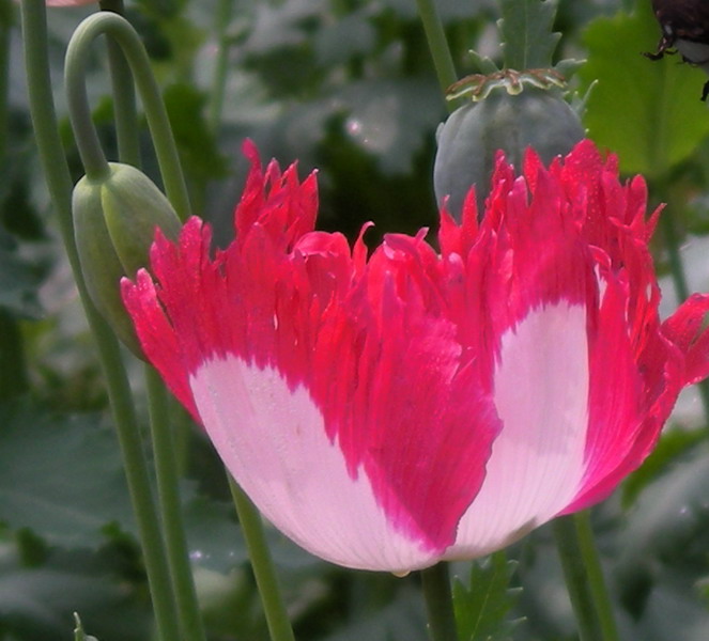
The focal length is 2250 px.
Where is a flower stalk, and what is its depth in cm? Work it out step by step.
Position in the image: (145, 95)
Endpoints: (83, 20), (182, 219)
Size in the image = sqrt((182 - 83)**2 + (219 - 20)**2) = 222 px
Real size ~ 3.5 cm
Distance from the camera = focal length * real size / size in the image = 2250 * 3.5 / 222 = 35.5 cm
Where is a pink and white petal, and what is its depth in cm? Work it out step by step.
Position in the image: (297, 468)
Endpoints: (203, 365), (396, 571)
Size in the image = sqrt((396 - 203)**2 + (571 - 365)**2) = 282 px
Real size ~ 3.8 cm
Distance from the camera = focal length * real size / size in the image = 2250 * 3.8 / 282 = 30.3 cm
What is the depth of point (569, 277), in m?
0.311
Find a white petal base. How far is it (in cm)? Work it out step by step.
Position in the image: (534, 430)
Endpoints: (502, 547), (568, 303)
Size in the image = sqrt((568 - 502)**2 + (547 - 303)**2) = 253 px
Real size ~ 3.5 cm
Distance from the camera = focal length * real size / size in the image = 2250 * 3.5 / 253 = 31.1 cm
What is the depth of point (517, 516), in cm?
31.3
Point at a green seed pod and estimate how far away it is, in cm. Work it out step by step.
Position in the image: (119, 237)
Endpoints: (121, 340), (123, 165)
Size in the image = sqrt((123 - 121)**2 + (340 - 165)**2) = 175 px
Real size ~ 2.7 cm
Distance from the camera = focal length * real size / size in the image = 2250 * 2.7 / 175 = 34.7 cm
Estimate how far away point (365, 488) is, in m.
0.305
